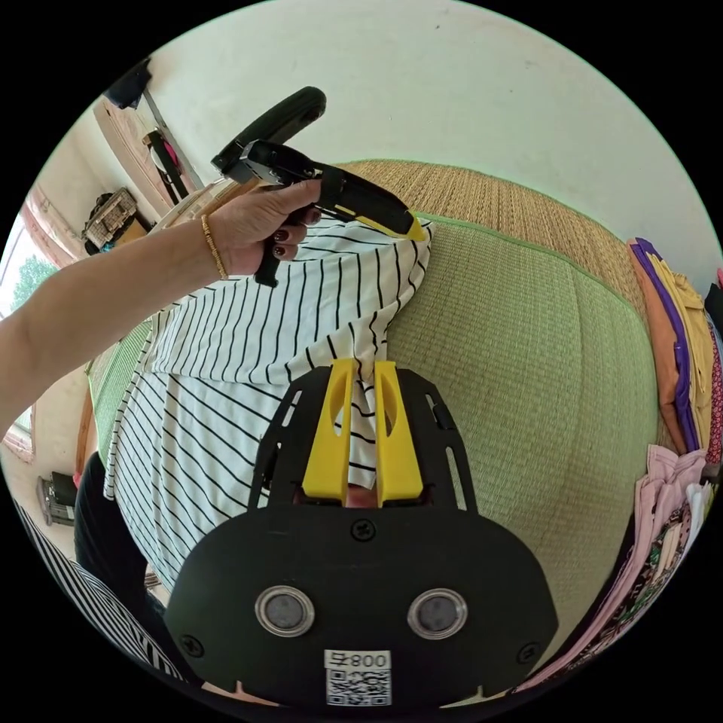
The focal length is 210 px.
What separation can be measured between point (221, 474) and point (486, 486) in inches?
12.35

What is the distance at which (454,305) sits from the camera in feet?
0.83

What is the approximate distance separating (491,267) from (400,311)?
0.544 feet

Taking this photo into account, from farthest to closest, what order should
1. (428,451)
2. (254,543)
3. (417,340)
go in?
1. (417,340)
2. (428,451)
3. (254,543)

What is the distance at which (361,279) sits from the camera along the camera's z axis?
27.7cm

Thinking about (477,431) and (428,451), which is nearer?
(428,451)

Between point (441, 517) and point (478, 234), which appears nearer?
point (441, 517)

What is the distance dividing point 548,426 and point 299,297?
14.40 inches

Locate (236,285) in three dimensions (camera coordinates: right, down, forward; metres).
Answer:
(-0.238, -0.153, 0.332)

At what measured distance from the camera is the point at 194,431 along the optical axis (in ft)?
0.82

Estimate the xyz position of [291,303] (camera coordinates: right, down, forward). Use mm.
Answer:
(-110, -94, 292)

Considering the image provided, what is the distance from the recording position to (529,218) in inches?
11.79

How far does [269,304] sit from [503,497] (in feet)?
1.29

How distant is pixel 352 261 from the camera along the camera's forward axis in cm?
29.1

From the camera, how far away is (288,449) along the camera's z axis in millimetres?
70

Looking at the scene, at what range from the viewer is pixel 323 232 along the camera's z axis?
0.34 metres

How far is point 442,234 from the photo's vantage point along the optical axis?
306 mm

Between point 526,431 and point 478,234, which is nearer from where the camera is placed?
point 526,431

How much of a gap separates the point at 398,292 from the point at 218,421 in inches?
11.83

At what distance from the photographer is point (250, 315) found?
0.995 ft

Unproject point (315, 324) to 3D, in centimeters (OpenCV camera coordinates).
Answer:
(-6.6, -5.6, 26.9)

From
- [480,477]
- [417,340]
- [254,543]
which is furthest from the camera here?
[417,340]

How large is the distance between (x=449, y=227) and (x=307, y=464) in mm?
408
